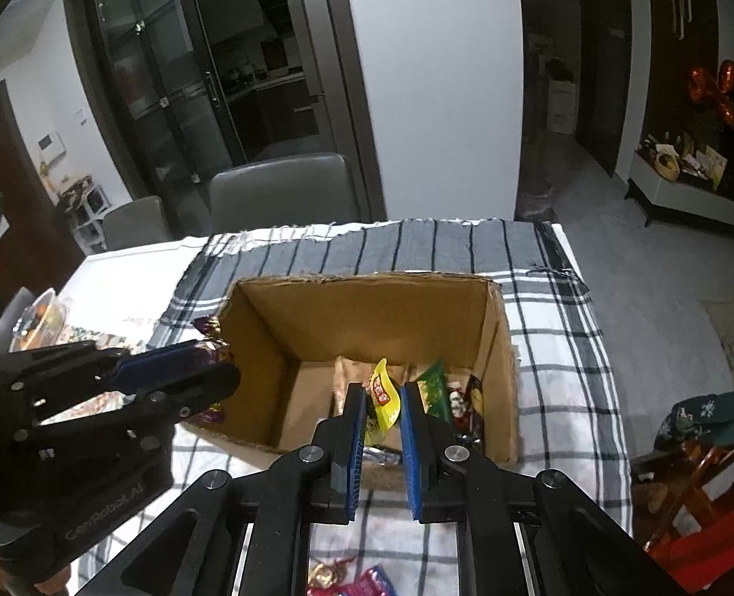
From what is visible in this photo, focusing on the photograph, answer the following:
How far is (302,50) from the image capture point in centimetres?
114.2

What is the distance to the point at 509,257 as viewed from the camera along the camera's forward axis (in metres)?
0.463

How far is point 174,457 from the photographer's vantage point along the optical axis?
32.7cm

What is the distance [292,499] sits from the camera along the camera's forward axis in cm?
6.1

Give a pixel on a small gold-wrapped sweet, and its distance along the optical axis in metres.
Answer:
[326,573], 0.214 metres

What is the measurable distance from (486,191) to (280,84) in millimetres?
2605

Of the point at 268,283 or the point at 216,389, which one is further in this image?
the point at 268,283

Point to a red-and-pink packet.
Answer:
[357, 594]

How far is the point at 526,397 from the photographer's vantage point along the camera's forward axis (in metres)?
0.312

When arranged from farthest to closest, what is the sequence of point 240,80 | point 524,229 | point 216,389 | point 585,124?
point 240,80 → point 585,124 → point 524,229 → point 216,389

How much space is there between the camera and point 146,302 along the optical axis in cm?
56.4

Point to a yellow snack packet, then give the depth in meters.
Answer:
(382, 394), 0.130 meters

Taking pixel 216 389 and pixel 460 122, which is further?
pixel 460 122

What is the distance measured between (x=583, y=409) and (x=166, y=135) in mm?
2025

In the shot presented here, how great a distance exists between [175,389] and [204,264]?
0.562 metres

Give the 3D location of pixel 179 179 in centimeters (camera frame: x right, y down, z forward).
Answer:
(-112.8, -71.0, 159.7)

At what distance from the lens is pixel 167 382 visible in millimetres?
113

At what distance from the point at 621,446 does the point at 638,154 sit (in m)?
2.223

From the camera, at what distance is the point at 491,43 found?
31.49 inches

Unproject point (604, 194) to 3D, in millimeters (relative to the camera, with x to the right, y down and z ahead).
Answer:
(1696, -764, 1757)
